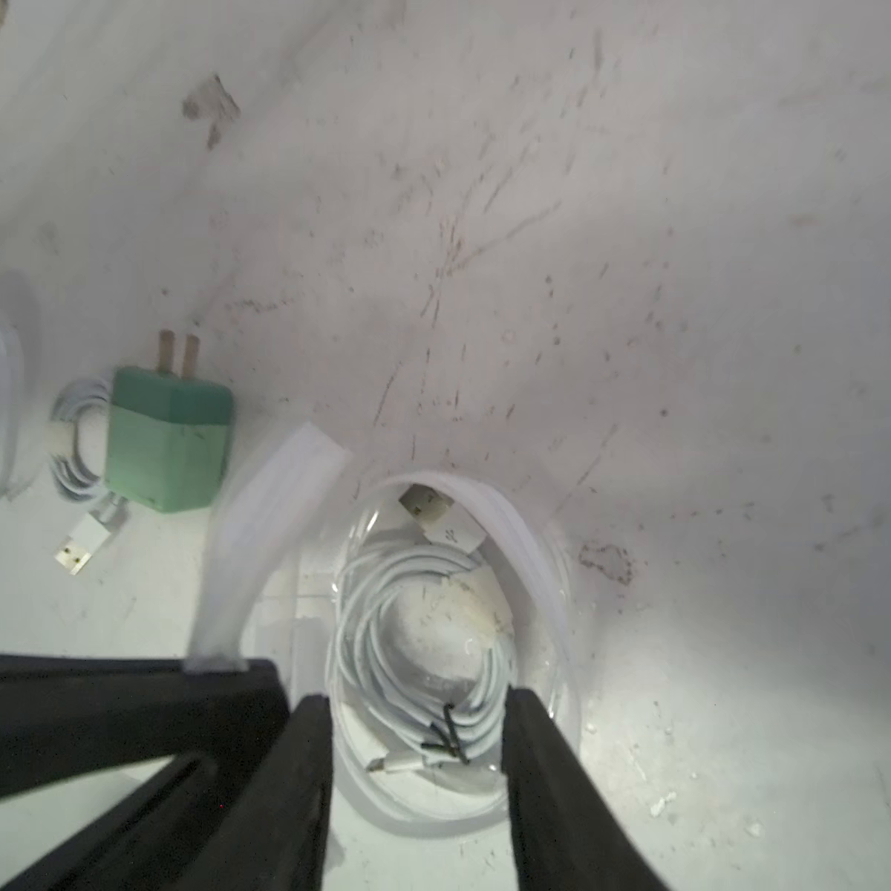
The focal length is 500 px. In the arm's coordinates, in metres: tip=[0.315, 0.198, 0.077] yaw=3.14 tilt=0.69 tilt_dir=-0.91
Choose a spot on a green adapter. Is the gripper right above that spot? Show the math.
Green adapter: at (171, 413)
Spot straight below the gripper: (507, 630)
Error right in the image ≈ -0.113 m
Error up in the image ≈ 0.063 m
Image right, in the arm's axes = (cos(yaw), sin(yaw)) = (cos(3.14), sin(3.14)) = (-1.000, 0.002)
Image up, in the arm's axes = (-sin(yaw), cos(yaw)) = (-0.002, -1.000)
Move = error right · image right + error up · image up = -0.113 · (-1.000, 0.002) + 0.063 · (-0.002, -1.000) = (0.113, -0.063) m
Target = tip + move = (0.315, 0.198) + (0.113, -0.063) = (0.428, 0.135) m
Distance to move = √(0.113² + (-0.063)²) = 0.129 m
Lined up (within 0.02 m)? 0.129 ≥ 0.02, so no
